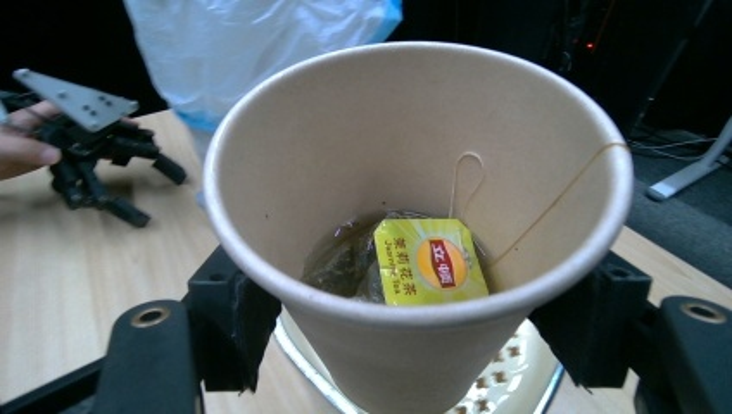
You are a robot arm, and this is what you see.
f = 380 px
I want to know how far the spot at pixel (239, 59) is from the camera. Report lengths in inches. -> roughly 11.0 inches
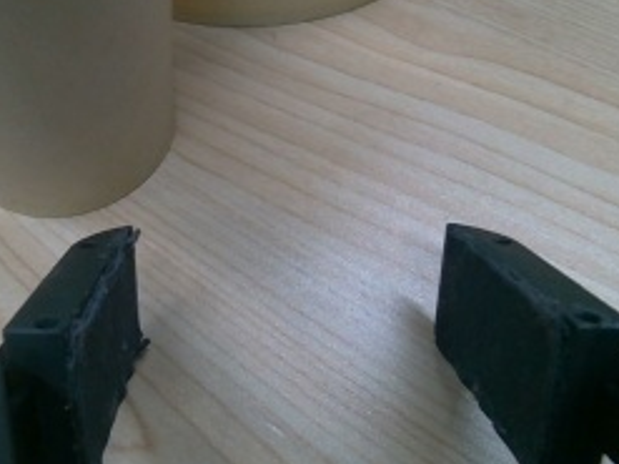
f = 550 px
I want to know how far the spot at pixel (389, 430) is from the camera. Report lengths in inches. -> roughly 4.0 inches
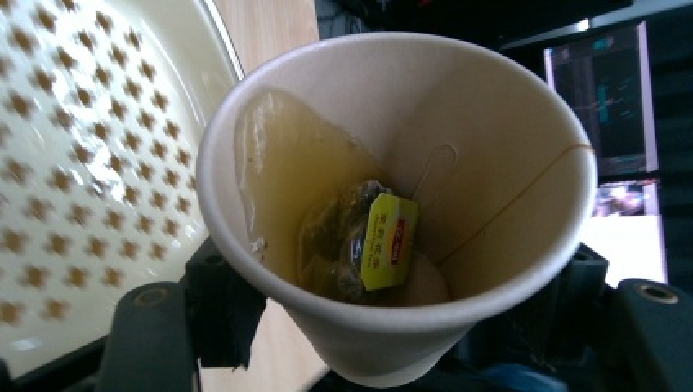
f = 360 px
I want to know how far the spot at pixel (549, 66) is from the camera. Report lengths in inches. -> roughly 63.7 inches
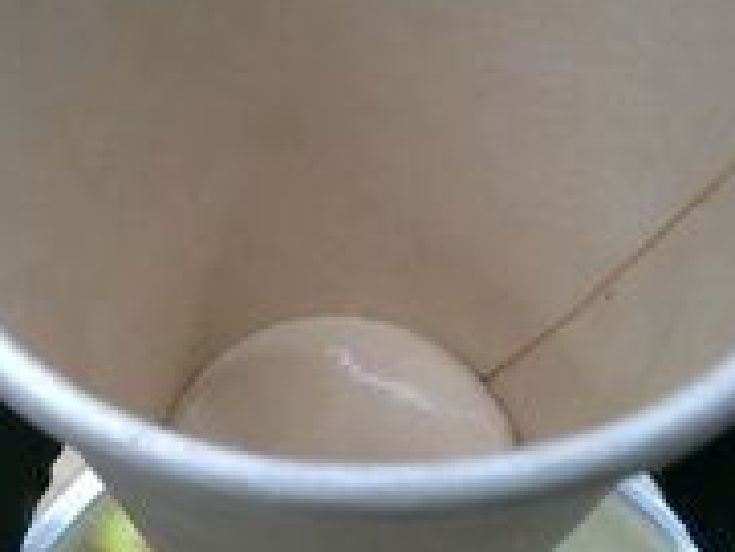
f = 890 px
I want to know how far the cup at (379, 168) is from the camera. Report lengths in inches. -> roughly 5.4 inches
